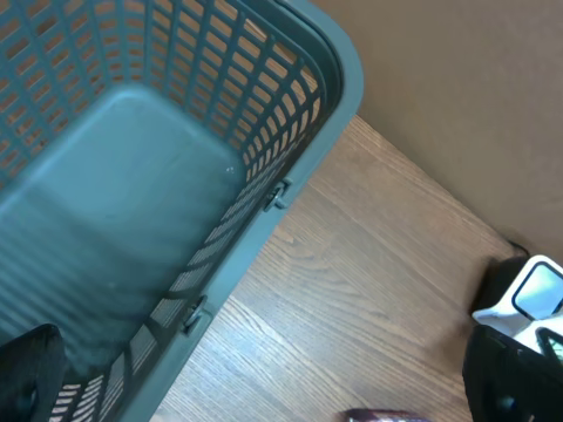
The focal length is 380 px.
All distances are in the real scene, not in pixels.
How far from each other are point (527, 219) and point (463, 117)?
212 mm

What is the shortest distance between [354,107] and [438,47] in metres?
0.288

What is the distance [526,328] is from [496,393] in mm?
554

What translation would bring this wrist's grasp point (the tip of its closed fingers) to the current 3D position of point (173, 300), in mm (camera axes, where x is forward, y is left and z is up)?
(256, 95, -50)

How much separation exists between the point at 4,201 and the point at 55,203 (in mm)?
56

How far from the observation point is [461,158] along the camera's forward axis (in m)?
0.632

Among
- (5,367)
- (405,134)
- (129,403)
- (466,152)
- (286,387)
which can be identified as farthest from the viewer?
(405,134)

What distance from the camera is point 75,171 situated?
0.473 meters

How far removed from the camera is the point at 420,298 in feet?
2.015

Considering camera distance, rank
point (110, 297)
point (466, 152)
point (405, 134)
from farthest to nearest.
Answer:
point (405, 134), point (466, 152), point (110, 297)

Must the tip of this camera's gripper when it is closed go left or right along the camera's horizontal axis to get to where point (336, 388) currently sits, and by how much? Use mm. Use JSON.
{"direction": "right", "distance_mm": 82}

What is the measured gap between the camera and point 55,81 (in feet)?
1.317

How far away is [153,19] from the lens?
415mm

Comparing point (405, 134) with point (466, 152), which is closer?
point (466, 152)

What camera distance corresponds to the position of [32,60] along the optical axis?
354 millimetres

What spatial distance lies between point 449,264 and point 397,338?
0.161 meters

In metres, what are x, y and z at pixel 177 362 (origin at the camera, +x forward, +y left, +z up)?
(0.227, 0.063, -0.092)

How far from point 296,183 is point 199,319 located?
0.117 m

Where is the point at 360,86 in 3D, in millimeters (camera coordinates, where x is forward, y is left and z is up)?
(321, -65, 104)

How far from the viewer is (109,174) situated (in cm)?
48.8

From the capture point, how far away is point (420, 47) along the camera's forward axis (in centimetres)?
53.5

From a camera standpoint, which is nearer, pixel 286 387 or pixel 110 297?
pixel 110 297

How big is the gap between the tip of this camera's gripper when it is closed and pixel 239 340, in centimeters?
44.2

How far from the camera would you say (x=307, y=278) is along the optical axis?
565 millimetres

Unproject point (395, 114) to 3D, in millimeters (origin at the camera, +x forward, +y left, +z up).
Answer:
(644, -188, 160)

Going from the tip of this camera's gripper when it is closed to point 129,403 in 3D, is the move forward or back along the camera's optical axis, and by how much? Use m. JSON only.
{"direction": "forward", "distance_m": 0.119}

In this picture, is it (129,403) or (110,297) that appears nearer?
(129,403)
